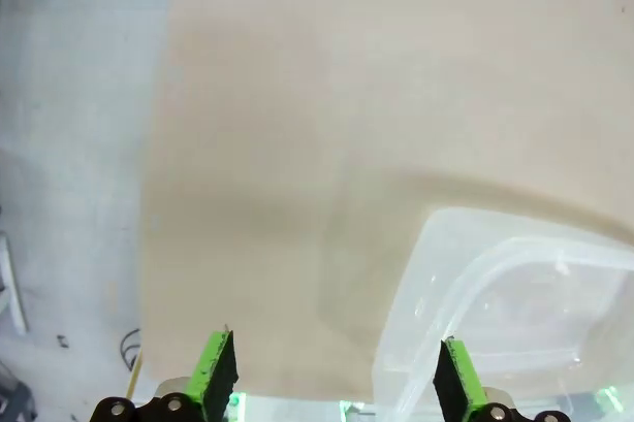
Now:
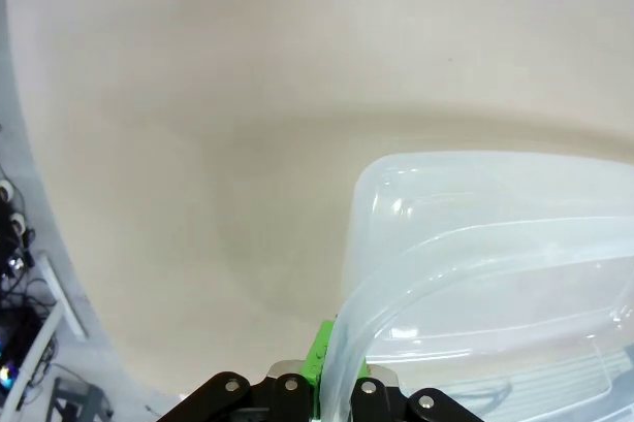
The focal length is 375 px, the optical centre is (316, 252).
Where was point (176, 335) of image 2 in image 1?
[216, 319]
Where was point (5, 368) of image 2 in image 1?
out of view
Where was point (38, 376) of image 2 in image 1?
out of view
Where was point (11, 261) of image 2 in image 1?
out of view
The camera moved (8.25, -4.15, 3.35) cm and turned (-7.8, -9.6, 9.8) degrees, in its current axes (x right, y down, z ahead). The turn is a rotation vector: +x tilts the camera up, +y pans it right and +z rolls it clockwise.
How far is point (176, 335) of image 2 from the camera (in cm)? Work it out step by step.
In image 1: (216, 319)
Lens distortion: too large to triangulate
Depth ≈ 26.5 cm
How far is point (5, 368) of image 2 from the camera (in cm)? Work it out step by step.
In image 1: out of view, so can't triangulate
Depth ≈ 119.5 cm
